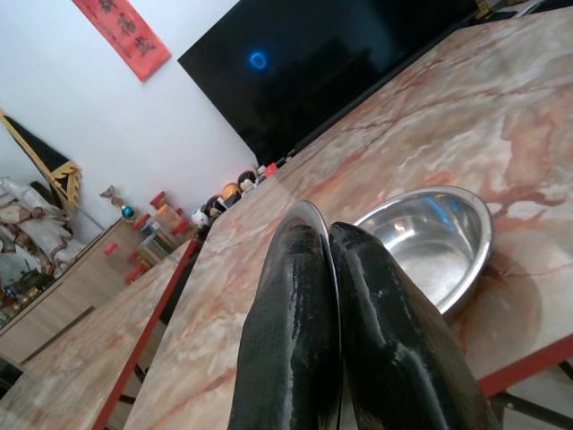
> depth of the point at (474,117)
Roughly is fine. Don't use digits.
Fifty centimetres
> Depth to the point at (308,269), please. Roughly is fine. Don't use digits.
Seven centimetres
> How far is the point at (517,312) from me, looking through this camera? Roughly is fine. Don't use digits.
Twenty-five centimetres
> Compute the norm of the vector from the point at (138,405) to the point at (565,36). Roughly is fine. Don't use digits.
Eighty-one centimetres
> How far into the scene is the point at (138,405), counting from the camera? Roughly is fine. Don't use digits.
Fifty-two centimetres
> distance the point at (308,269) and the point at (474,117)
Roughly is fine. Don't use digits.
Fifty-two centimetres
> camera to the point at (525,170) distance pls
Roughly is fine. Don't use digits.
Thirty-four centimetres
